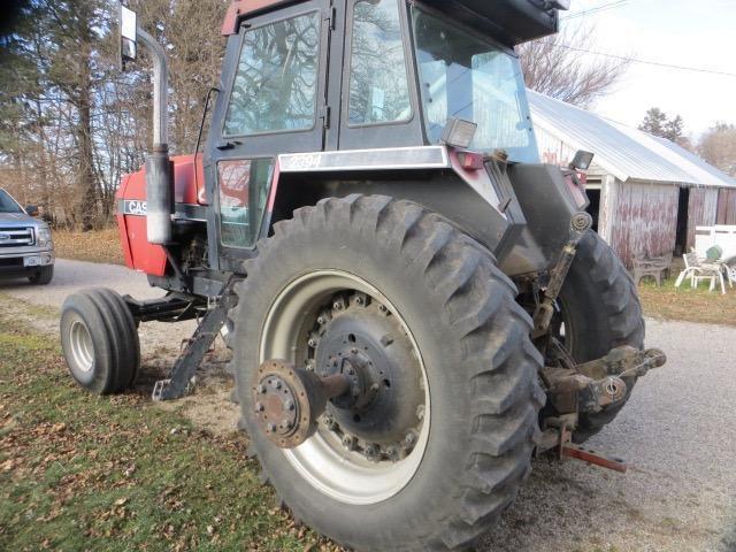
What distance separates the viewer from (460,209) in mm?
2602

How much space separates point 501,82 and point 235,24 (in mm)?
1750

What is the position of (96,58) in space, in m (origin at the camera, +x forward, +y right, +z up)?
(17.56, -8.58, 6.88)

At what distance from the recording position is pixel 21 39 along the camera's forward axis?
838cm

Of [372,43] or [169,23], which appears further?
[169,23]

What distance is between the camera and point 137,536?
2.68 m

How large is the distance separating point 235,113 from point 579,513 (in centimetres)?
315

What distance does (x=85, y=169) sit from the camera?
63.3ft

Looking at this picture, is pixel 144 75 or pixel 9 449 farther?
pixel 144 75

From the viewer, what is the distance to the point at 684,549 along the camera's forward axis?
2746mm

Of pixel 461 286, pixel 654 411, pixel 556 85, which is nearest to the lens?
pixel 461 286

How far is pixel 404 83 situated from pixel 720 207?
21.1 metres

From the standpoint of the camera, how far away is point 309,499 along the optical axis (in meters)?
2.58

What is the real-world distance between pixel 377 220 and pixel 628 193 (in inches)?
487

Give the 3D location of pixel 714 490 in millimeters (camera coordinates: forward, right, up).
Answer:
(3338, 2080, -1286)

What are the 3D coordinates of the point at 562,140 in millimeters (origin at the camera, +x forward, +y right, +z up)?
(12773, 4474, 3101)

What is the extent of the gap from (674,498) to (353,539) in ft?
6.67

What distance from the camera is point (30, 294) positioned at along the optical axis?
930cm

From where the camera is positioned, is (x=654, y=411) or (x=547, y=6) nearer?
(x=547, y=6)

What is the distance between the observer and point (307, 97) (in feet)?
10.5

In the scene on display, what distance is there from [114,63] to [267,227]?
17.0m

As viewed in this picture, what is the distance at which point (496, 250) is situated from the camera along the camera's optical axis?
2.55 metres

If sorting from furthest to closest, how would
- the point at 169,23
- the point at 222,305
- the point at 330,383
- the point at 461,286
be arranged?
the point at 169,23
the point at 222,305
the point at 330,383
the point at 461,286
